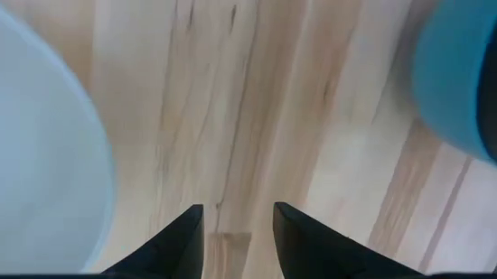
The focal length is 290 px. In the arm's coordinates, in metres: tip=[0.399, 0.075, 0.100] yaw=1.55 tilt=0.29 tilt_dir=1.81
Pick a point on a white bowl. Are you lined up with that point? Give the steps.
White bowl: at (15, 193)
Spot straight below the gripper: (185, 154)
Error right in the picture ≈ -0.109 m
Error up in the picture ≈ -0.018 m
Picture right, in the arm's axes = (cos(yaw), sin(yaw)) = (cos(1.55), sin(1.55)) = (0.021, 1.000)
Picture up, in the arm's axes = (-sin(yaw), cos(yaw)) = (-1.000, 0.021)
Move = error right × picture right + error up × picture up = -0.109 × (0.021, 1.000) + (-0.018) × (-1.000, 0.021) = (0.016, -0.109) m
Goal = tip + move = (0.399, 0.075) + (0.016, -0.109) = (0.415, -0.034) m
Distance to move = √(0.016² + (-0.109)²) = 0.110 m
Lined up (within 0.02 m)? 0.110 ≥ 0.02, so no
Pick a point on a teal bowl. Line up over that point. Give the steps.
Teal bowl: at (455, 57)
Spot straight below the gripper: (185, 154)
Error right in the picture ≈ 0.149 m
Error up in the picture ≈ 0.062 m
Picture right, in the arm's axes = (cos(yaw), sin(yaw)) = (cos(1.55), sin(1.55)) = (0.021, 1.000)
Picture up, in the arm's axes = (-sin(yaw), cos(yaw)) = (-1.000, 0.021)
Move = error right × picture right + error up × picture up = 0.149 × (0.021, 1.000) + 0.062 × (-1.000, 0.021) = (-0.059, 0.150) m
Goal = tip + move = (0.399, 0.075) + (-0.059, 0.150) = (0.340, 0.225) m
Distance to move = √((-0.059)² + 0.150²) = 0.161 m
Lined up before the move (within 0.02 m)? 0.161 ≥ 0.02, so no
